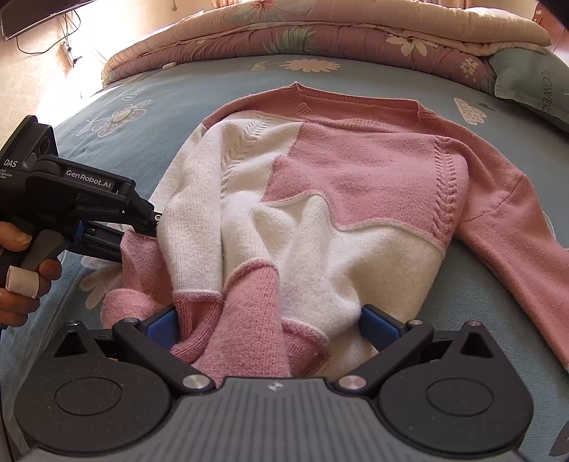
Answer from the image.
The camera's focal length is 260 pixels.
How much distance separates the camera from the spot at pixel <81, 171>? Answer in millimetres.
122 mm
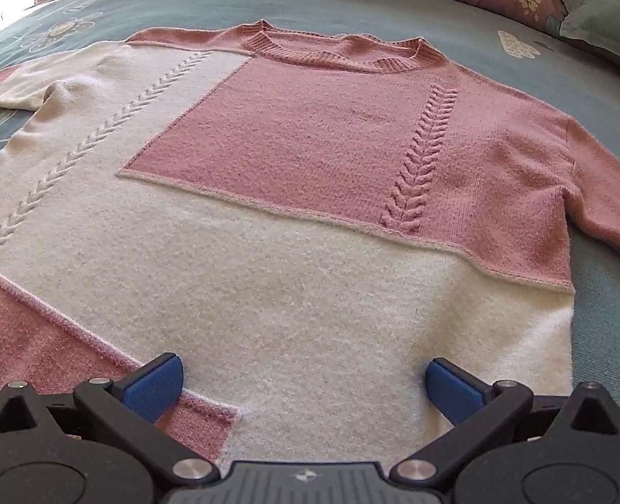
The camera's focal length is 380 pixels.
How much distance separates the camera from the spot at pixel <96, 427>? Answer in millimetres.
69 mm
